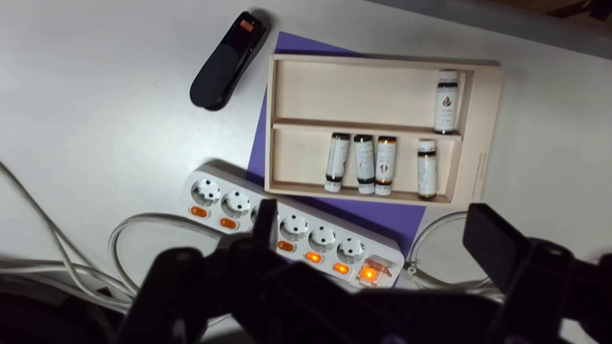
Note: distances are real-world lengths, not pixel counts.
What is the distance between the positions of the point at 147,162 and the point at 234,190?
13.5 cm

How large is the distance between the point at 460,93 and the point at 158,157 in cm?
41.3

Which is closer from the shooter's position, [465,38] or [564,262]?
[564,262]

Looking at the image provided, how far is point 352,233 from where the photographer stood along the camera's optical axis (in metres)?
0.467

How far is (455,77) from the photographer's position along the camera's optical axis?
0.430 metres

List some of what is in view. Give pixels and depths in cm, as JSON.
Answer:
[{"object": "tray", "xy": [478, 134], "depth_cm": 44.1}, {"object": "purple sheet", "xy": [349, 215], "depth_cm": 50.0}]

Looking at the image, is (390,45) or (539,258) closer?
(539,258)

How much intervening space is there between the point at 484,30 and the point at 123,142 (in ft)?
1.632

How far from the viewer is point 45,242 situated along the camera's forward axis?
1.737 feet

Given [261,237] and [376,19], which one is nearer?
[261,237]

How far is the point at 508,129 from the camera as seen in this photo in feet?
1.545

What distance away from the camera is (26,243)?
0.531m

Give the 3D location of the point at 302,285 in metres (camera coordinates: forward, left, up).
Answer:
(0.089, 0.001, -0.028)

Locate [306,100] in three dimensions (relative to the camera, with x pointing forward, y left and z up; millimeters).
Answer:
(461, 2, 97)

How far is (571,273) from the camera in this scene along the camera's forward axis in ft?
0.349

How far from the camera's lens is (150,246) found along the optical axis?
52.9 cm

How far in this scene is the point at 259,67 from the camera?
456mm

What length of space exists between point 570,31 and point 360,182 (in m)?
0.320
